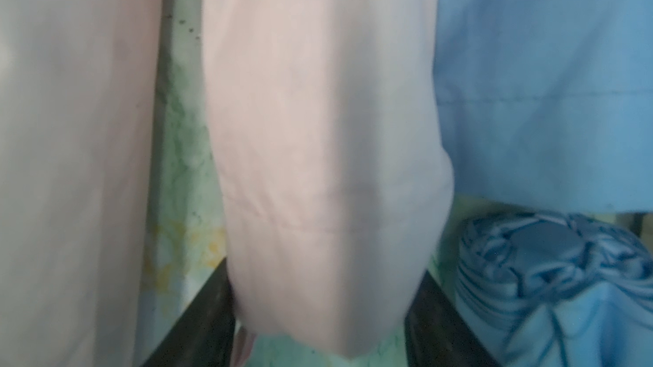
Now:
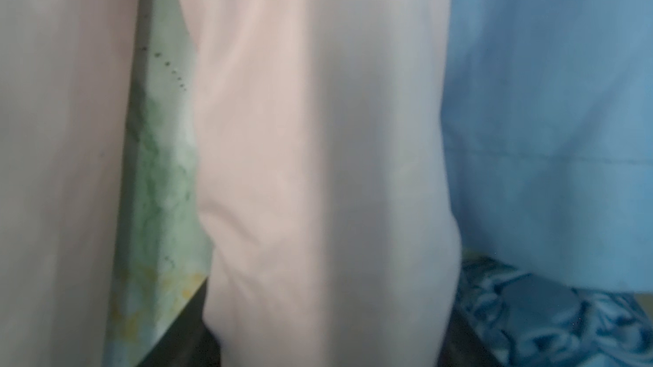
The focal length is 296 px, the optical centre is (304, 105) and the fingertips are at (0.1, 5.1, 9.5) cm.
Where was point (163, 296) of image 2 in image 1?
[191, 249]
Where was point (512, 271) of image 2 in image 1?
[520, 219]
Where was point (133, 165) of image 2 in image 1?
[162, 125]
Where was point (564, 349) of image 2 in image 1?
[570, 279]
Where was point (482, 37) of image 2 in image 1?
out of view
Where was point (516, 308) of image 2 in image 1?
[524, 248]
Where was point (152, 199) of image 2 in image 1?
[179, 158]
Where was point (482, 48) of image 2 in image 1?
[475, 6]
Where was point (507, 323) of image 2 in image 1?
[515, 261]
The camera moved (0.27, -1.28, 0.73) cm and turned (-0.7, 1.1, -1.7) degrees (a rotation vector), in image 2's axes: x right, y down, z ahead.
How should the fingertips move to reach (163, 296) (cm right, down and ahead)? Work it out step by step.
Same point in image 1: (191, 249)
Lens distortion: small
Corrected for the turn = (191, 249) rotated by (0.7, -1.1, 1.7) degrees = (181, 242)
Shift in y = 242 - 296 = -54 px
Pixels from centre = 242 - 105 = 137 px
Depth = (focal length * move down - pixels from centre * move ahead) / shift = (296 * (-1.28) - 137 * 0.73) / (-54) = (-378.88 - 100.01) / (-54) = -478.89 / (-54) = 8.9 cm
Right of the camera: about -4.3 cm
Down from the camera: about 5.3 cm
From the fingertips = (right, down, depth) - fingertips = (-4.3, 5.3, 8.9) - (0.1, 5.1, 9.5) = (-4.4, 0.2, -0.6) cm
Between the fingers? maybe
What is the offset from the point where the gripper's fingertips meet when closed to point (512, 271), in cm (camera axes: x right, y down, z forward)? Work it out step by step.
Same point in image 1: (520, 219)
Lens distortion: small
Corrected for the turn = (520, 219) rotated by (0.7, -1.1, 1.7) degrees = (507, 220)
Shift in y = 220 - 271 = -51 px
Pixels from centre = 220 - 105 = 115 px
Depth = (focal length * move down - pixels from centre * move ahead) / shift = (296 * (-1.28) - 115 * 0.73) / (-51) = (-378.88 - 83.95) / (-51) = -462.83 / (-51) = 9.1 cm
Right of the camera: about 6.3 cm
Down from the camera: about 4.8 cm
From the fingertips = (right, down, depth) - fingertips = (6.3, 4.8, 9.1) - (0.1, 5.1, 9.5) = (6.2, -0.3, -0.4) cm
Between the fingers? no
